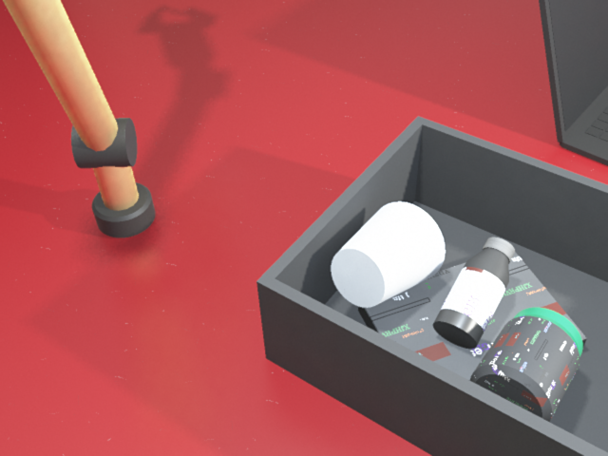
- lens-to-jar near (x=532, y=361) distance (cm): 61.2
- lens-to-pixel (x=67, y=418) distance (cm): 70.7
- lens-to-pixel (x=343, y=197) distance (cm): 74.1
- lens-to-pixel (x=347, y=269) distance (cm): 70.7
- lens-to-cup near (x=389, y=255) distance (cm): 69.2
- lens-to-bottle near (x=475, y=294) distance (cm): 69.5
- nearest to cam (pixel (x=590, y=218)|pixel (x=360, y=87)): pixel (x=590, y=218)
